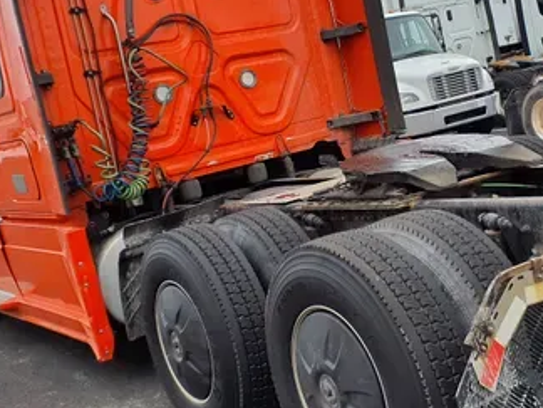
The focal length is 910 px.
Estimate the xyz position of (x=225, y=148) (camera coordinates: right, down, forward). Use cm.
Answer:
(-28, -34, 571)

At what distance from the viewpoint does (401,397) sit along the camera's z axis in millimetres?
2958

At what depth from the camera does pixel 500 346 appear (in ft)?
9.01

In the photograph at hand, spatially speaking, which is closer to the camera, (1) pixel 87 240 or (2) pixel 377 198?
(2) pixel 377 198

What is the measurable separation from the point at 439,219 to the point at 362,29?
2.71 metres

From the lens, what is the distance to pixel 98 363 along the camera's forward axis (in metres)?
6.18

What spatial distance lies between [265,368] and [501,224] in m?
1.20

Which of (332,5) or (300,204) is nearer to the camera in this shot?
(300,204)

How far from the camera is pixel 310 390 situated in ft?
11.4

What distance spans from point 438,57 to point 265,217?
9750mm

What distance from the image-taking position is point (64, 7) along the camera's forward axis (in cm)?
536

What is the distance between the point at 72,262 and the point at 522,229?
104 inches

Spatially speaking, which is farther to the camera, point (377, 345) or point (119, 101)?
point (119, 101)

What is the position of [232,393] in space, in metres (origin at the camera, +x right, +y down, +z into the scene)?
(-0.16, 0.81, 4.04)

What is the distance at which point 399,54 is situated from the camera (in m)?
14.0

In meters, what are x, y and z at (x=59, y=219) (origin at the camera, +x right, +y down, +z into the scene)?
(-1.21, 0.08, 5.46)

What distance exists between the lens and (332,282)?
322 cm

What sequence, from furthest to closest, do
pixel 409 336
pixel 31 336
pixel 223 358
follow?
1. pixel 31 336
2. pixel 223 358
3. pixel 409 336

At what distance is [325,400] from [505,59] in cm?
1370

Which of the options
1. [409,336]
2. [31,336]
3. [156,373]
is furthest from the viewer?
[31,336]

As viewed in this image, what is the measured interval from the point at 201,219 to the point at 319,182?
0.70 meters

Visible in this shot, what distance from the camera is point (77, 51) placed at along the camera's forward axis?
538cm

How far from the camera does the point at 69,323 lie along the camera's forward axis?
5.49 metres
